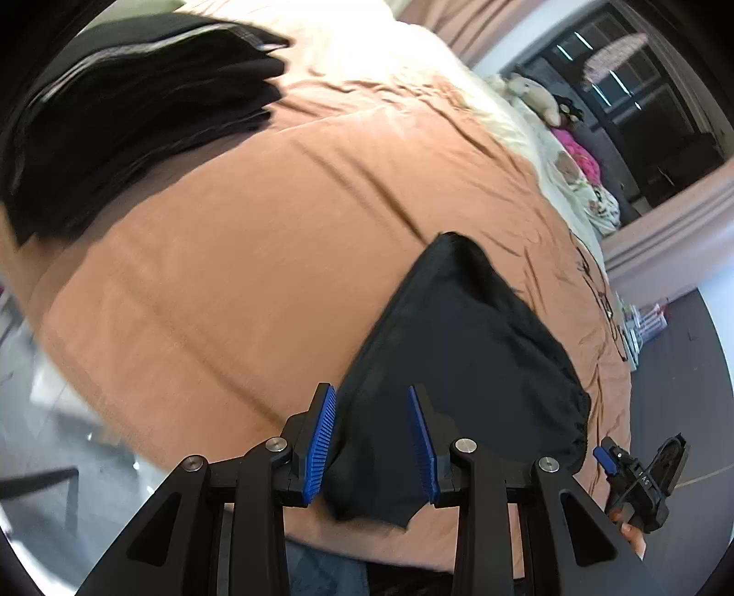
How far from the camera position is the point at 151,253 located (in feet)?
0.45

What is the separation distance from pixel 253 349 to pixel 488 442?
0.21 metres

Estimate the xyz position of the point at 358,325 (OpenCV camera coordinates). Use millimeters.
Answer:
(-7, 9, 204)

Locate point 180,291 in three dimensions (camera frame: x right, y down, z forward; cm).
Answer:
(-11.3, -1.3, 14.2)

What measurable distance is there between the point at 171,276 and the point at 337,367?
0.12 m

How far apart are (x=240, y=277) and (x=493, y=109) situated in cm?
98.4

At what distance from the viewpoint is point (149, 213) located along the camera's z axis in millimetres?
143

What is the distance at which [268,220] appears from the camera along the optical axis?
0.648ft

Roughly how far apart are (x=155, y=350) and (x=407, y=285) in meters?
0.20

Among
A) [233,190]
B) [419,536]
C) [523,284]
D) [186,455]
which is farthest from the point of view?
[523,284]

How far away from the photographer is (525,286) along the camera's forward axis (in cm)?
41.2

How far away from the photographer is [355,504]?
5.58 inches

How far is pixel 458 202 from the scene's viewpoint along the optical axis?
38.7cm

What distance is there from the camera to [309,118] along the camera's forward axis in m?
0.28

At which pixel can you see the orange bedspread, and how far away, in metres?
(229, 256), 0.169 metres

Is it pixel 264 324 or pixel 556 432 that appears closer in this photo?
pixel 264 324

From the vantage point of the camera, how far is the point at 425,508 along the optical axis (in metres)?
0.17

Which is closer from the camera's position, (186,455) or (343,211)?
(186,455)
